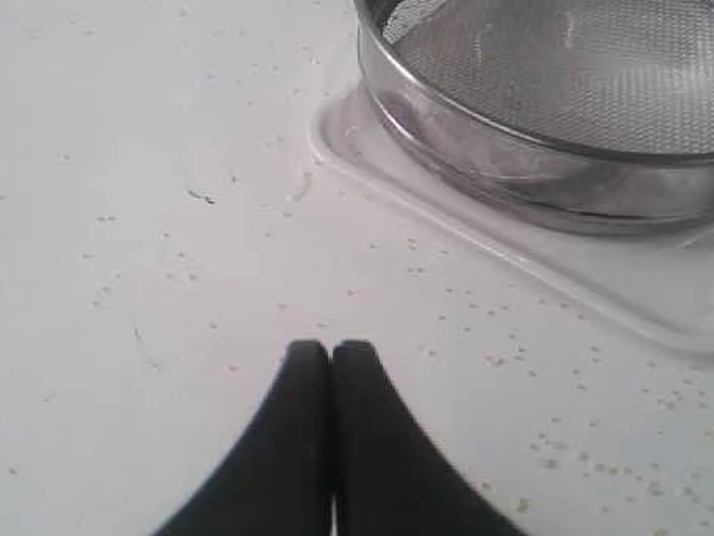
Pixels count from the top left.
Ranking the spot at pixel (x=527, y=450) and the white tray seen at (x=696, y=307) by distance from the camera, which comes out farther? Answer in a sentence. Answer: The white tray seen at (x=696, y=307) is farther.
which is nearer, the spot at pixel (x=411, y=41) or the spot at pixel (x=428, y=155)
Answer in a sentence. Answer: The spot at pixel (x=428, y=155) is in front.
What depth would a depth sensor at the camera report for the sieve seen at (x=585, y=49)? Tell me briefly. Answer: Looks like 37.0 cm.
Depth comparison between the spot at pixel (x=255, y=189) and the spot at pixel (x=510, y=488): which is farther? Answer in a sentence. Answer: The spot at pixel (x=255, y=189) is deeper.
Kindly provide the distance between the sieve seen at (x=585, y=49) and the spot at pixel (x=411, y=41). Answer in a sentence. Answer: That's roughly 8.3 cm.
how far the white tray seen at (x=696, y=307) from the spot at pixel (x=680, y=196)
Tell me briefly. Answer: About 4.0 cm.
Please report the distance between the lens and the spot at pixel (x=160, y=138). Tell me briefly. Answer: Somewhere near 34.0 cm.
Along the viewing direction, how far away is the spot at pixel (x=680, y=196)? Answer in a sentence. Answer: I'd say 27.8 cm.
